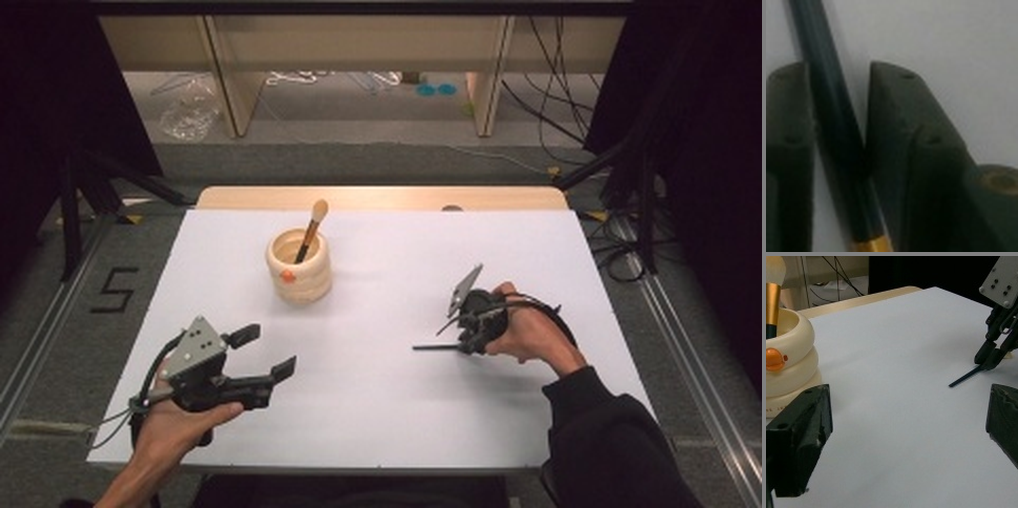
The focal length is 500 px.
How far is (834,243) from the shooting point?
99mm

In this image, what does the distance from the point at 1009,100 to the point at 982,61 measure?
11 mm

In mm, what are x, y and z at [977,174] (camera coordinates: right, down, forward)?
(11, 6, 74)

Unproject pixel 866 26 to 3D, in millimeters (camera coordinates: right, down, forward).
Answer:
(-6, -22, 112)

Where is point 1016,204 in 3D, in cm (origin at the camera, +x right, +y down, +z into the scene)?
(1.5, 1.0, 6.9)

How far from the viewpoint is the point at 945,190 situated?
0.08 meters

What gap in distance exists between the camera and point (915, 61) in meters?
0.12

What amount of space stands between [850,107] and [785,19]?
2.8 centimetres

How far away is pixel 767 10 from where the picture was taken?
4.21 inches

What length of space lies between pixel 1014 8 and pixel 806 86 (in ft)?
0.19

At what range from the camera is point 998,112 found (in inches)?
4.79

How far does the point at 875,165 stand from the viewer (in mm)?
91

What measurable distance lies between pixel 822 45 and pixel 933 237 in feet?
0.16

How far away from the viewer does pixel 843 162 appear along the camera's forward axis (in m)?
0.10

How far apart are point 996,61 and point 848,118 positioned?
0.139 ft

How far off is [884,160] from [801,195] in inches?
0.73

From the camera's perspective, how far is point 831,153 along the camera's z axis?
0.10 m

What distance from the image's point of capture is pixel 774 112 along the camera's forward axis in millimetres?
76
